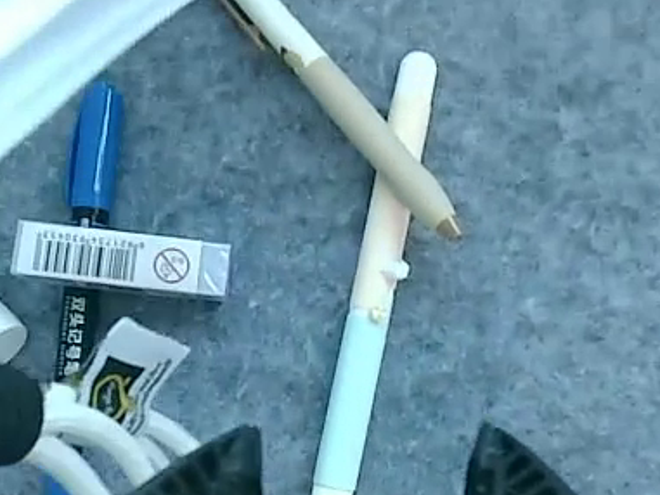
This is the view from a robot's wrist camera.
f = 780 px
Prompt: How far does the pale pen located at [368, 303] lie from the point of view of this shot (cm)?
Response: roughly 22.3 cm

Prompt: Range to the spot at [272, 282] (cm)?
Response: roughly 23.5 cm

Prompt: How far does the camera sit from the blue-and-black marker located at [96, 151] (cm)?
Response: roughly 24.3 cm

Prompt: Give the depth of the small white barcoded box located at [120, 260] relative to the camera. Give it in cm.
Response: roughly 22.1 cm

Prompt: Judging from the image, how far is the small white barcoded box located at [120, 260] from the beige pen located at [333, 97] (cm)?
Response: roughly 7.6 cm

